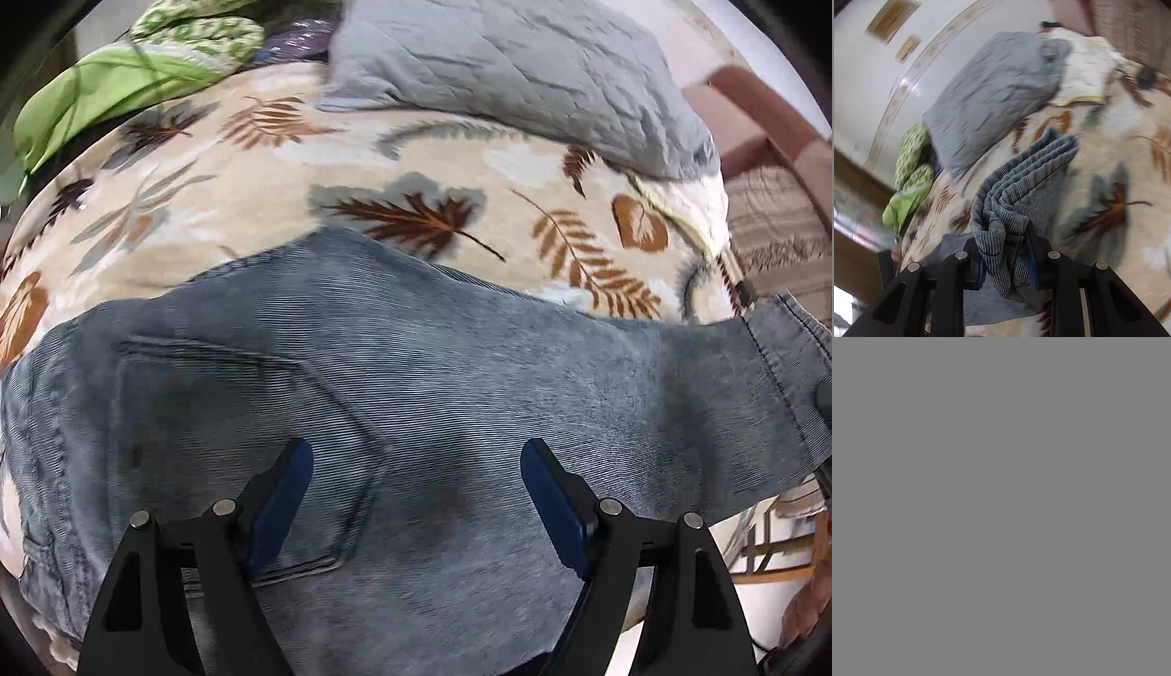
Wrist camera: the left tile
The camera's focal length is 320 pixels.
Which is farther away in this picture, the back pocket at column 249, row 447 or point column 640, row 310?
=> Point column 640, row 310
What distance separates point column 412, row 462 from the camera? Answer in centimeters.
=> About 14.3 centimeters
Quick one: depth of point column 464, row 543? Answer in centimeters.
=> About 12.7 centimeters
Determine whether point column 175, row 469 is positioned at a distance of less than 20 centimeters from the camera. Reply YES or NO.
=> YES
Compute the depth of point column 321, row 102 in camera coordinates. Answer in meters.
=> About 0.300 meters
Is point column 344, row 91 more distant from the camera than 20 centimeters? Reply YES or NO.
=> YES
